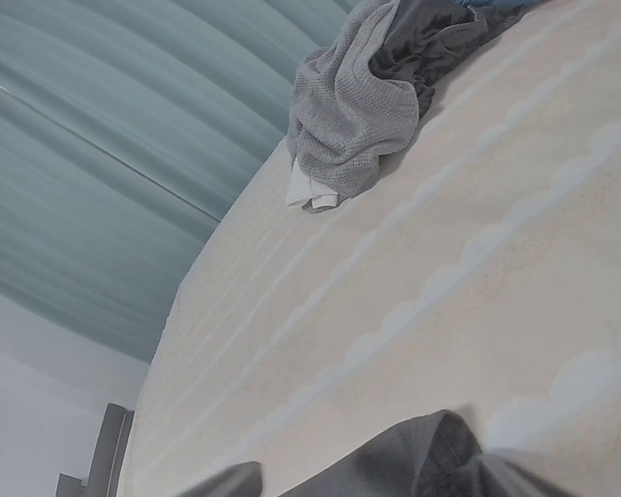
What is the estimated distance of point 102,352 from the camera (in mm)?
2147

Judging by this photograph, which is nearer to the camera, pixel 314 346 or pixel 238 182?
pixel 314 346

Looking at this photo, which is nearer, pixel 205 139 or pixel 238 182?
pixel 205 139

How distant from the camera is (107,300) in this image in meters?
1.90

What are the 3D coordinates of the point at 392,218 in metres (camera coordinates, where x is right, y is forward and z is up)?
(0.057, 0.202, 0.022)

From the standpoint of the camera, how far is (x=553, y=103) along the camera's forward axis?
0.14 m

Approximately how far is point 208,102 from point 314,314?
1.43m

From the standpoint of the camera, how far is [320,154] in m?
0.27

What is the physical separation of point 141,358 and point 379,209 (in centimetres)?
274.4

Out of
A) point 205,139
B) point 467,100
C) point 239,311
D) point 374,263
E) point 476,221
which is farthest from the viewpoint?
point 205,139

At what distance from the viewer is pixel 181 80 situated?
1.27 m

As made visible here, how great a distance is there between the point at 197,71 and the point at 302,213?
4.190 ft

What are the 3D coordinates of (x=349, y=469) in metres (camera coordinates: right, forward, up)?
(0.015, 0.110, -0.103)

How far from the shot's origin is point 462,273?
0.13 metres

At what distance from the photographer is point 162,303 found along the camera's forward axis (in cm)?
196.6

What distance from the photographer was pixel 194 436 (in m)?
0.30

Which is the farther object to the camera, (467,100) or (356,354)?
(467,100)

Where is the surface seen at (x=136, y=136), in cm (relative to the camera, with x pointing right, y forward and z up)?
(-87.4, 138.4, 58.6)

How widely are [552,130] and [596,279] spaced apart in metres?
0.10

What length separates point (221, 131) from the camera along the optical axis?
1411mm

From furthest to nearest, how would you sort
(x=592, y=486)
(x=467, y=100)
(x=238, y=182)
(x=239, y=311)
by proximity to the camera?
(x=238, y=182) > (x=239, y=311) > (x=467, y=100) > (x=592, y=486)

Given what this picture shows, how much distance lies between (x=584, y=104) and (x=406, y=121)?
5.49 inches

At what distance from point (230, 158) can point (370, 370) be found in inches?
59.35
